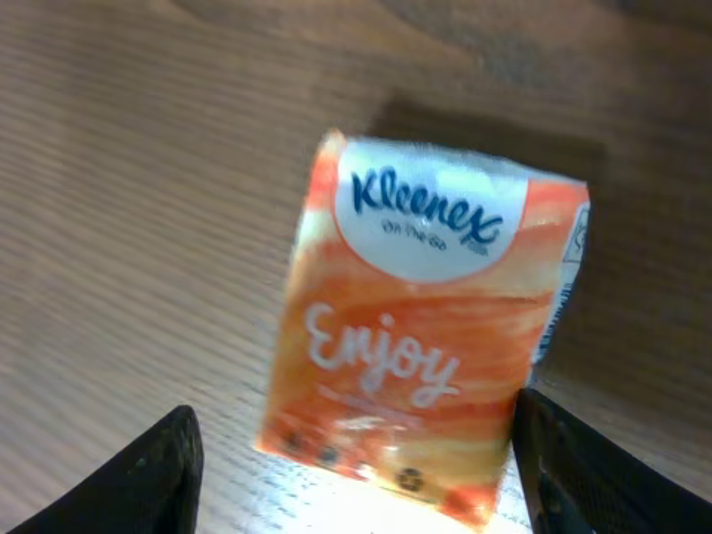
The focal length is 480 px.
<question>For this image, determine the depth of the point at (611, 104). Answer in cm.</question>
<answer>10.7 centimeters.</answer>
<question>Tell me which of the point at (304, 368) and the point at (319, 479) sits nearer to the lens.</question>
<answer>The point at (304, 368).</answer>
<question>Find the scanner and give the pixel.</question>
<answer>Not in the image.</answer>
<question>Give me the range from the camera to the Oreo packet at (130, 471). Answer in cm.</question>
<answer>Not in view.</answer>
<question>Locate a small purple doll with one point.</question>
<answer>Small purple doll not found.</answer>
